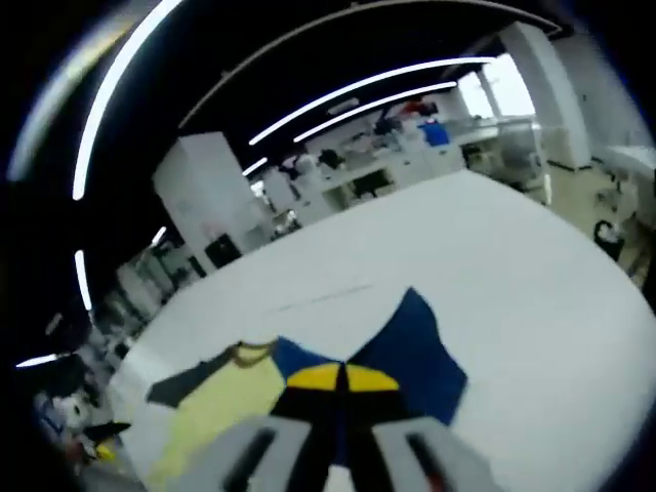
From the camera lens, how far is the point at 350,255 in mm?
565

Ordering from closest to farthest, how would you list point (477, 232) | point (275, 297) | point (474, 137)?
point (477, 232)
point (275, 297)
point (474, 137)

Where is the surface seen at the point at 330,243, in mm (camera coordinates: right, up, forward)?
(-24, 68, 715)

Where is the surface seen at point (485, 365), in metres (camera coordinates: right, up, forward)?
(0.163, -0.112, 0.177)

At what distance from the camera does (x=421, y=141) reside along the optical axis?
1.915 meters

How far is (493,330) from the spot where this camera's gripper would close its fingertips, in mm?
197

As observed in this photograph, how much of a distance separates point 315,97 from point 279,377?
203.92 inches

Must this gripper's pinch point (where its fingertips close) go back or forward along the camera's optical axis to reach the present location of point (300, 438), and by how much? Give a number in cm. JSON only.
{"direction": "back", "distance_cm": 7.7}

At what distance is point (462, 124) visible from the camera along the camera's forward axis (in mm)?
3048

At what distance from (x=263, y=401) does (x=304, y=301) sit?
0.245 meters

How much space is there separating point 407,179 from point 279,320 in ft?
6.787

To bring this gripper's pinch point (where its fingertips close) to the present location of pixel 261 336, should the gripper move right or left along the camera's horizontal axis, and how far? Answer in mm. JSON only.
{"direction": "left", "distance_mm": 176}

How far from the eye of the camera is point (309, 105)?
12.509 ft

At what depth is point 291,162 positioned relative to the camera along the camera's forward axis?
4.554m

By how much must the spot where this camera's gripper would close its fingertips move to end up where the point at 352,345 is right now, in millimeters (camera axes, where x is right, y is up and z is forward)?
(10, -67, 176)

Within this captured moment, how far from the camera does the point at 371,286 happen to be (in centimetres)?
41.0

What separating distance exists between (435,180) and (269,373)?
90.7cm

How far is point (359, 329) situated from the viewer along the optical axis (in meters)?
0.327

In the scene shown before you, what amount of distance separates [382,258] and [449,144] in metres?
2.138

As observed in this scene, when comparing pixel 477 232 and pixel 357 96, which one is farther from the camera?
pixel 357 96

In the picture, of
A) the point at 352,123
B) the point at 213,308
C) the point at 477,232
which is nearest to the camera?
the point at 477,232

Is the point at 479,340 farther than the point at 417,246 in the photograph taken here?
No

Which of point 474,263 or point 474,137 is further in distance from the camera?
point 474,137

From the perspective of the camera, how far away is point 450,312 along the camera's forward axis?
267mm

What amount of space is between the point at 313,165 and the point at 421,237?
4.155m

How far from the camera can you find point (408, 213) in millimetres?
634

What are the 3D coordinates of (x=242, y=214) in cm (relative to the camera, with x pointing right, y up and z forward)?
(-139.2, 72.0, 286.5)
